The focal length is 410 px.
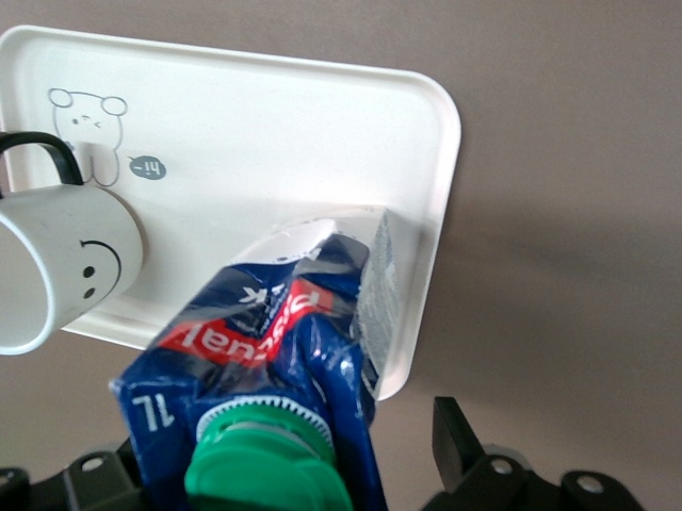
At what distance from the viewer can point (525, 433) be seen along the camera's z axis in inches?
11.56

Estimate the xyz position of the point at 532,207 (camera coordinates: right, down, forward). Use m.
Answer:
(0.113, -0.030, 0.245)

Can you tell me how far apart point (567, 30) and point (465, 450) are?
0.711 feet

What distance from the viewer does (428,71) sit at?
0.767ft

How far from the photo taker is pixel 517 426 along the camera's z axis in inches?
11.53

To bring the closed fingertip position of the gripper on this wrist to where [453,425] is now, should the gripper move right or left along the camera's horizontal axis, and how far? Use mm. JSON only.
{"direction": "right", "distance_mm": 45}

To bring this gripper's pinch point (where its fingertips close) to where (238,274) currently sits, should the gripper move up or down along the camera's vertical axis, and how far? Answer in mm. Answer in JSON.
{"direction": "up", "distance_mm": 54}

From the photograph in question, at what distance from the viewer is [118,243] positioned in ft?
0.91

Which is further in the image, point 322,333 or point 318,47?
point 318,47

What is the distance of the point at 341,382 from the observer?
0.10m

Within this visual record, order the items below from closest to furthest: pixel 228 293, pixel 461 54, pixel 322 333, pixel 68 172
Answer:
pixel 322 333 < pixel 228 293 < pixel 461 54 < pixel 68 172

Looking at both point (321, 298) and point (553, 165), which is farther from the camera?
point (553, 165)

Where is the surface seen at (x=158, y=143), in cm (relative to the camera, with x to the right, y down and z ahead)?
(-12.6, -7.7, 27.8)

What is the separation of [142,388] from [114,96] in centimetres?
25.1

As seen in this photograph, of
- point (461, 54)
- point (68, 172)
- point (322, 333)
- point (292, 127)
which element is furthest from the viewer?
point (68, 172)

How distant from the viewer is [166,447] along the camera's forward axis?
0.318 ft

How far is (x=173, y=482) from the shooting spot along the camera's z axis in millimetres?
97

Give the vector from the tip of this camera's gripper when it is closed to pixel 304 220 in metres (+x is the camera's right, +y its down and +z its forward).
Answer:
(-0.015, -0.084, 0.109)

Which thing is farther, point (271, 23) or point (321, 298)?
point (271, 23)

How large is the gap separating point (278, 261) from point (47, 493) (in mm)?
88

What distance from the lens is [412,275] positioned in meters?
0.27

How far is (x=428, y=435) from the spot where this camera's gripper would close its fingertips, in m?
0.18

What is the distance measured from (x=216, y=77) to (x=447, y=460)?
0.24m

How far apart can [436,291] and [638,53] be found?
169 mm

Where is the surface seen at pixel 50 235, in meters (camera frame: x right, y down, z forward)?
(-0.164, -0.012, 0.229)

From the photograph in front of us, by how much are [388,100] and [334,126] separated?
0.117 ft

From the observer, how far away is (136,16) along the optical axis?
0.839 ft
